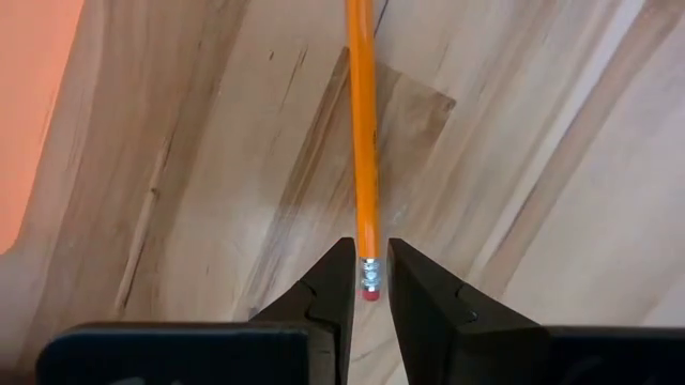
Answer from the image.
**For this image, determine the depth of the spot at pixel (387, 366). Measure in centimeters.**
16.1 centimeters.

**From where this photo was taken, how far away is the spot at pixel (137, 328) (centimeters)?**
3.5 centimeters.

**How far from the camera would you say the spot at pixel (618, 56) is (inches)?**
4.8 inches.

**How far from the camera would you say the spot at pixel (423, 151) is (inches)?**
5.0 inches.

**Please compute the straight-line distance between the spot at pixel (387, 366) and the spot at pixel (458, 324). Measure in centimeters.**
11.8 centimeters.

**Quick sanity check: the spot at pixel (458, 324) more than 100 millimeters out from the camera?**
No.

